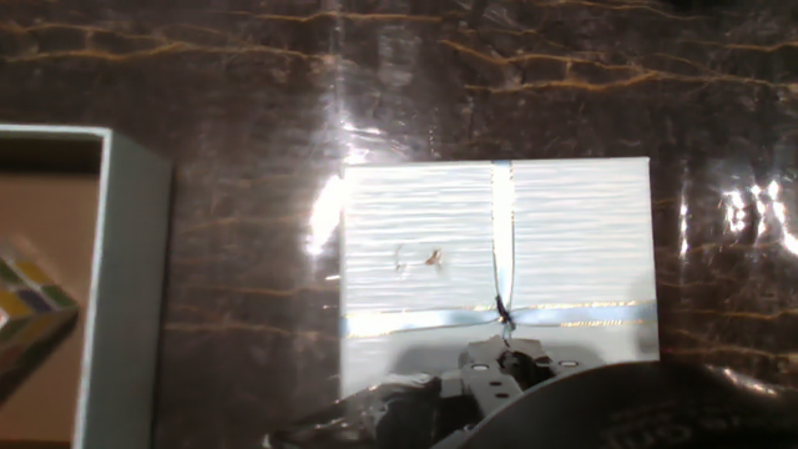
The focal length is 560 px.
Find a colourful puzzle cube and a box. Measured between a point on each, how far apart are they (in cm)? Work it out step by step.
Colourful puzzle cube: at (38, 306), depth ≈ 25.8 cm
Box: at (525, 231), depth ≈ 26.9 cm
Difference in the image plane ≈ 22.8 cm
Depth difference = 26.9 - 25.8 = 1.1 cm
Total distance = √(difference in the image plane² + depth difference²) = √(22.8² + 1.1²) = 22.8 cm
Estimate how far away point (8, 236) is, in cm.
28.9
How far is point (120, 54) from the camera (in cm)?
30.1
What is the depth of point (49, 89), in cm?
29.8
